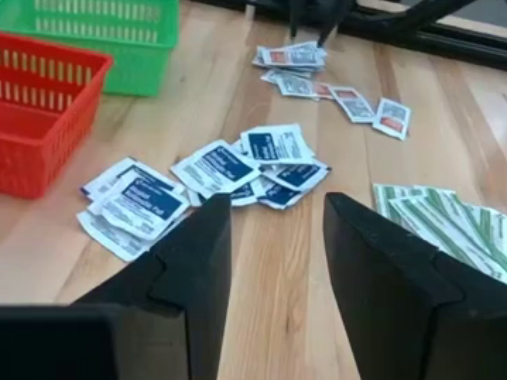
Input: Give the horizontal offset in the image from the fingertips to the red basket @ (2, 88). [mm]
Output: Left: 194 millimetres
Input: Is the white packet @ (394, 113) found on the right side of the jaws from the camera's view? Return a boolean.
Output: True
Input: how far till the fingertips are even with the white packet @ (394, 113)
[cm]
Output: 33.7 centimetres
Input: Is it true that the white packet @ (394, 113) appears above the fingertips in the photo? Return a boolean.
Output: True
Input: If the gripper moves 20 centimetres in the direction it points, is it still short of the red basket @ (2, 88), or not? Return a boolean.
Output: True
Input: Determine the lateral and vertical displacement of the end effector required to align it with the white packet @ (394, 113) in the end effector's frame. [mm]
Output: Right: 142 millimetres; down: 77 millimetres
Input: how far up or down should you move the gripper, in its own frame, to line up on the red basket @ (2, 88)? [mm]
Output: Down: 29 millimetres
